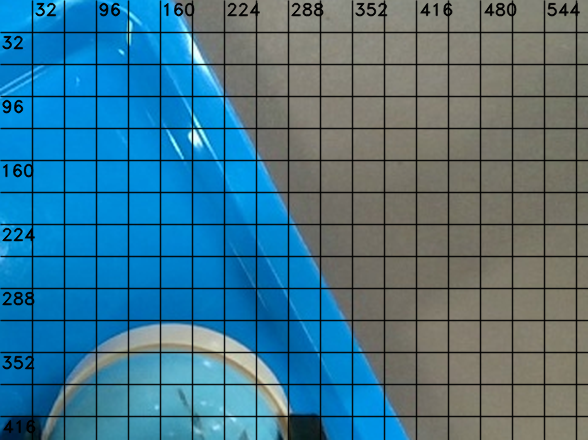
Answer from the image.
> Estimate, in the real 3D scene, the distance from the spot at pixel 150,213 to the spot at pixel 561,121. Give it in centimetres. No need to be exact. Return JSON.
{"answer_cm": 16}
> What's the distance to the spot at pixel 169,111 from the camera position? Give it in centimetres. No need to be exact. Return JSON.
{"answer_cm": 24}
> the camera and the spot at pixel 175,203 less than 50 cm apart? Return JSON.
{"answer": true}
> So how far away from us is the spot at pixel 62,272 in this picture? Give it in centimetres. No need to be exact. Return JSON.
{"answer_cm": 25}
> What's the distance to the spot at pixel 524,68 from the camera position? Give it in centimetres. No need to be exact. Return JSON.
{"answer_cm": 25}
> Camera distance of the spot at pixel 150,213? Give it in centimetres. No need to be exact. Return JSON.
{"answer_cm": 25}
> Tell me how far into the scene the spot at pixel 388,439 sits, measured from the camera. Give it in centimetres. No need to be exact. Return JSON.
{"answer_cm": 23}
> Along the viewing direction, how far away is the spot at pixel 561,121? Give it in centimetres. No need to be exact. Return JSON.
{"answer_cm": 26}
